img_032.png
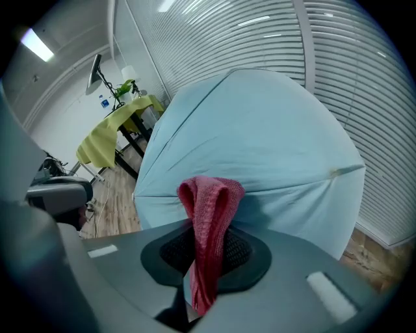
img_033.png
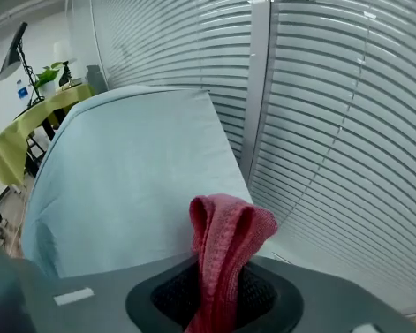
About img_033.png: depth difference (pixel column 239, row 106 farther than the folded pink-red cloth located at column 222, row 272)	27 cm.
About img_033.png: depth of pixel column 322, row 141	24 cm.
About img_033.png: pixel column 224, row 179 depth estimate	16 cm.
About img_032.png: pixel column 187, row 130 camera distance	17 cm.
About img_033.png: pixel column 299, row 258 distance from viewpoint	43 cm.
